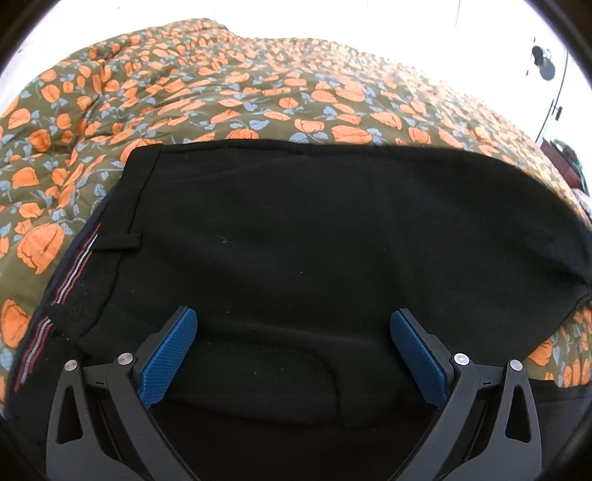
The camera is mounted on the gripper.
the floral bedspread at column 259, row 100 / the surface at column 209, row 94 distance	3.7in
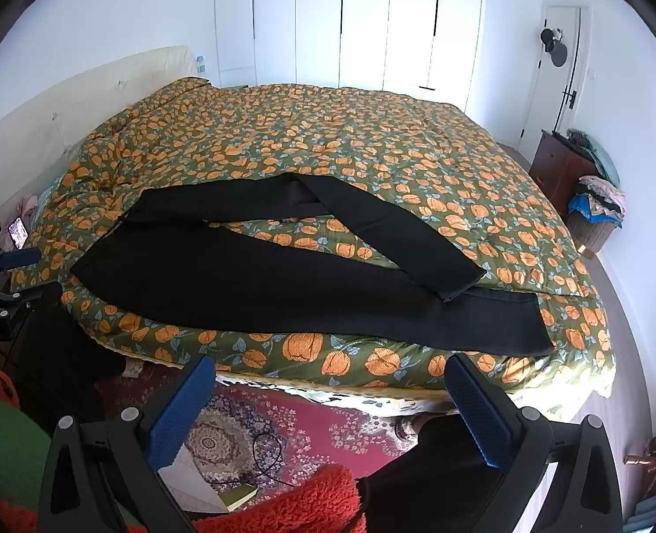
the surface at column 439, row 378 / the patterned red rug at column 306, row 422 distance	19.9in
